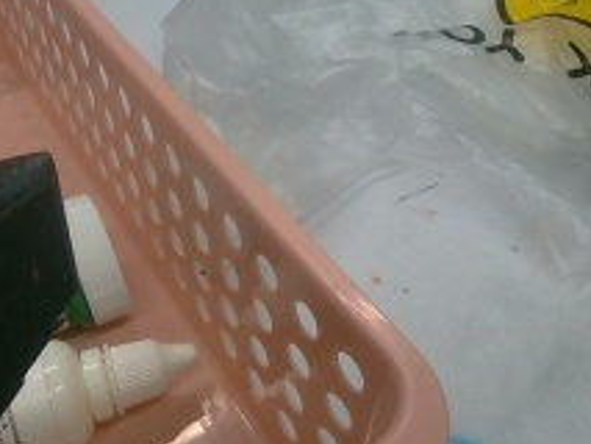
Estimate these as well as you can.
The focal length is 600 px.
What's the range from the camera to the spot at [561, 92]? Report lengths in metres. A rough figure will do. Around 0.30 metres.
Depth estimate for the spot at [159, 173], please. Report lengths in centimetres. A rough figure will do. Close to 17 centimetres.
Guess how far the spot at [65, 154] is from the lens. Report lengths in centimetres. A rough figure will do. About 26 centimetres from the camera.
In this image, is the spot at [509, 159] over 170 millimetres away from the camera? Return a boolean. true
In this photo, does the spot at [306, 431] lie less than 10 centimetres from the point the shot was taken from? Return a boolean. false
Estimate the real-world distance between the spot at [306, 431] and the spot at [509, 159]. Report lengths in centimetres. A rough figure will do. Best guess: 17 centimetres.
